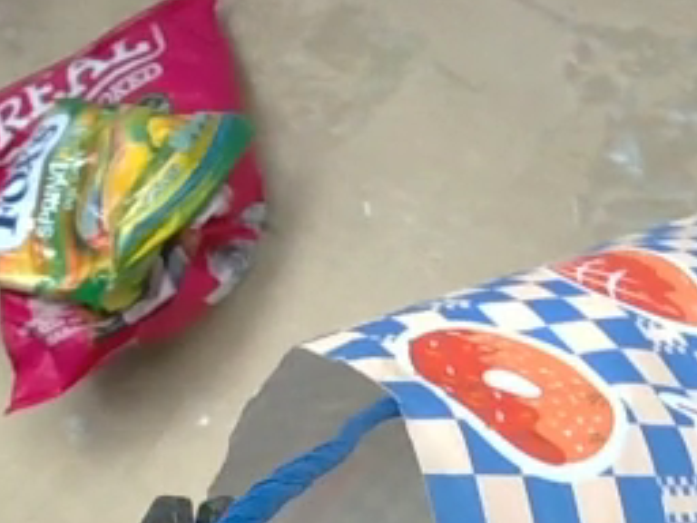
Give the depth of the spot at (692, 99) relative to the camera. Give it in mm.
592mm.
Give the depth of the spot at (608, 153) relative to the camera. Give it in mm.
594mm.
Give the depth of the spot at (268, 77) relative to the camera. Give it in mm.
682mm.
Give the depth of the spot at (600, 181) relative to the camera. Give it in mm.
589mm.
Give the depth of the spot at (494, 235) relative to the camera. Give it in mm.
594mm.
Give the depth of the spot at (39, 360) relative to the camera. Give it in mm.
578mm.
